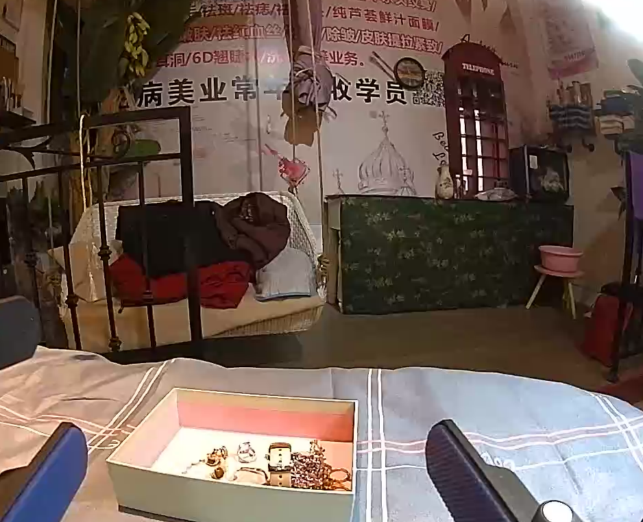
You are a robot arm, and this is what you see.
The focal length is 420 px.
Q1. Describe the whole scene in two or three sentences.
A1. An open box of jewelry sits on a bluish-grey cloth with pale stripes, between the dark jaws of a gripper. Behind it are a black metal frame, a pale wicker seat piled with clothes and a counter draped in dark green patterned fabric. The back wall is covered with Chinese writing and drawings, including a domed building and a red telephone box.

Q2. Quick one: depth of point (x=614, y=238)?
A2. 2.49 metres

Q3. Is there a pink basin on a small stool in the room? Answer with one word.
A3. Yes

Q4. More than 0.7 metres between the camera and the watch at pixel (x=278, y=462)? Answer yes or no.
A4. No

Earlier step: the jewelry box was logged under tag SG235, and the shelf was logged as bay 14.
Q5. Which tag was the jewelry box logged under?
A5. The jewelry box was logged under tag SG235.

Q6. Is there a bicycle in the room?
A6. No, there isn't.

